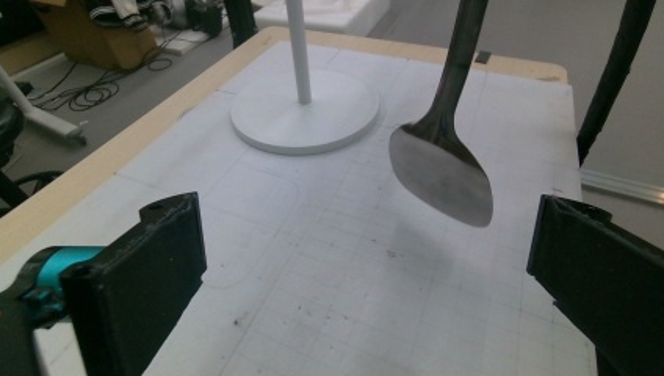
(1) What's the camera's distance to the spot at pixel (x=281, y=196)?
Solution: 37.2 cm
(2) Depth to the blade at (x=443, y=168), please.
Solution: 24.6 cm
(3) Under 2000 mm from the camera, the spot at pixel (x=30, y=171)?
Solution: yes
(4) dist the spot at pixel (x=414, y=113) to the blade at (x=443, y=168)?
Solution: 24.5 cm
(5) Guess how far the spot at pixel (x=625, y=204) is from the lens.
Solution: 110.3 cm
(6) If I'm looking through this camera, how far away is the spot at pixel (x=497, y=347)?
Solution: 25.6 cm
